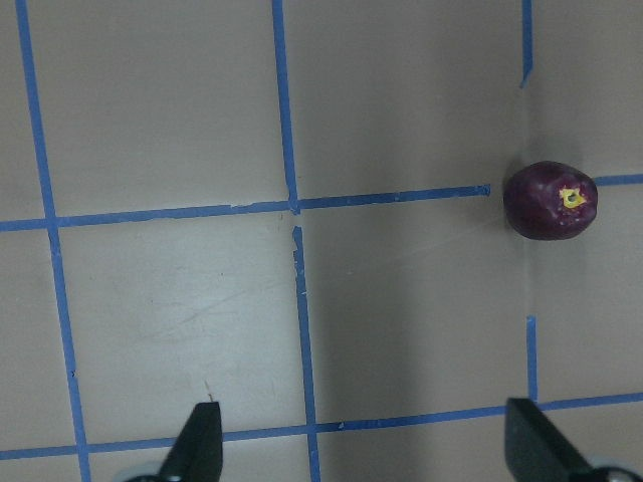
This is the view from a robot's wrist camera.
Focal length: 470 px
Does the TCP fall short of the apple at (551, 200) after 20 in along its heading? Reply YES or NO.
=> NO
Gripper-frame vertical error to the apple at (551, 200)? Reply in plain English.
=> In the tool frame, the vertical correction needed to align with the apple at (551, 200) is 66 mm up.
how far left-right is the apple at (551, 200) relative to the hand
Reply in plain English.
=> The left/right displacement of the apple at (551, 200) relative to the tool tip is 181 mm to the right.
